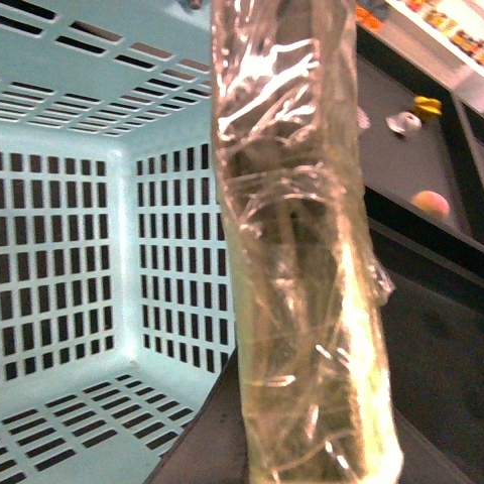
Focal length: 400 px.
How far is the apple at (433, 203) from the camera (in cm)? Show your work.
Physical size ≈ 8.8 cm
Opposite edges: (417, 194), (449, 213)
Apparent size = √((449 - 417)² + (213 - 194)²) = 37 px
Depth = focal length · physical size / apparent size = 400 · 8.8 / 37 = 95.1 cm
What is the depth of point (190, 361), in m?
0.325
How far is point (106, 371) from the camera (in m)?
0.344
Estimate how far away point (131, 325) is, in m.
0.364
